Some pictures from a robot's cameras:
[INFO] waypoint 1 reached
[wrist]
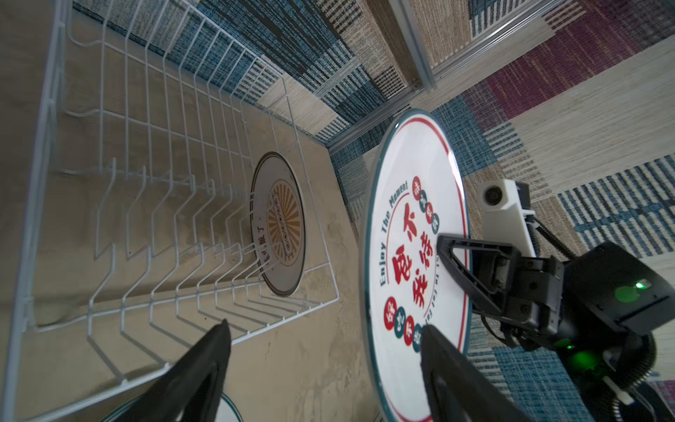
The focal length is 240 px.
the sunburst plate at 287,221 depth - 36 centimetres
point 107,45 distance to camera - 35 centimetres
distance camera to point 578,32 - 55 centimetres
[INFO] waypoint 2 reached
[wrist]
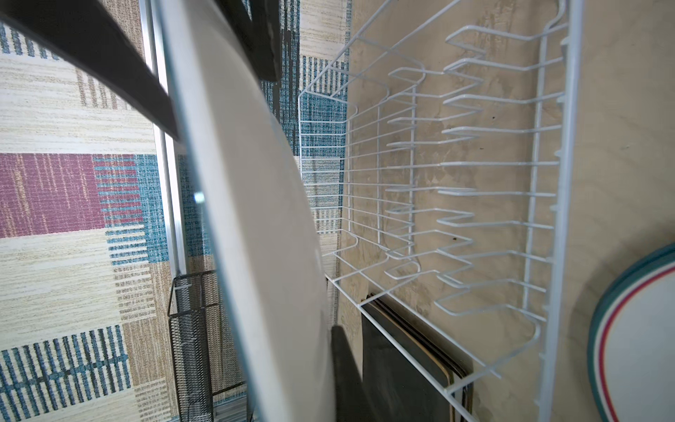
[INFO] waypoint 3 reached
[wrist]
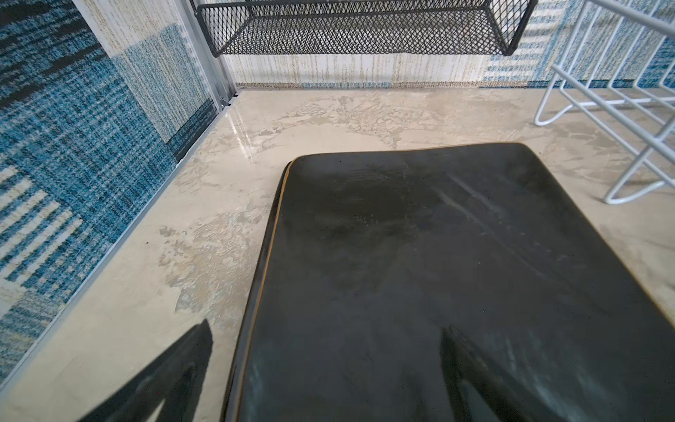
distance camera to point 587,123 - 27 centimetres
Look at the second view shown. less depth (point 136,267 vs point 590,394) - point 590,394
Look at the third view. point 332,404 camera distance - 11 centimetres
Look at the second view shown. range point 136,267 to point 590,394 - 69 centimetres
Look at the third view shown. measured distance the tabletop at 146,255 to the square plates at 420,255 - 23 centimetres
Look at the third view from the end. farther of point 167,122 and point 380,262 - point 167,122
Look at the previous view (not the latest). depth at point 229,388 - 62 centimetres
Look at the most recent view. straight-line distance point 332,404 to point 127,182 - 34 centimetres
